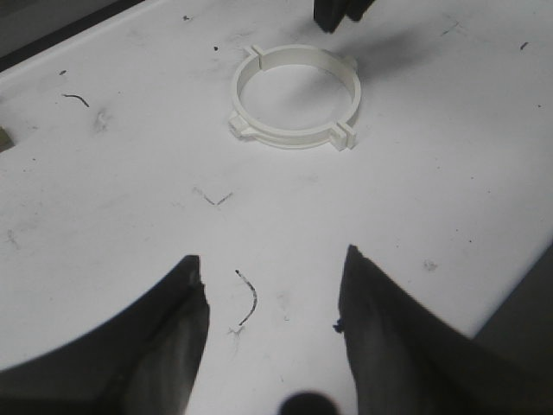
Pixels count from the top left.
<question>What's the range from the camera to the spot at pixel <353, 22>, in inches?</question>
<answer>19.0</answer>
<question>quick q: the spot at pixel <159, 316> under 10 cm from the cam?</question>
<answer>Yes.</answer>
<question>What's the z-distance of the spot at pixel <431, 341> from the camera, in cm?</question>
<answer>7.6</answer>
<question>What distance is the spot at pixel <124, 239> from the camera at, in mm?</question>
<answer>344</answer>
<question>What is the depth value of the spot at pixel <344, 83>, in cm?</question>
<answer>43.3</answer>
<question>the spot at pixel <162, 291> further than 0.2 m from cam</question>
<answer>No.</answer>
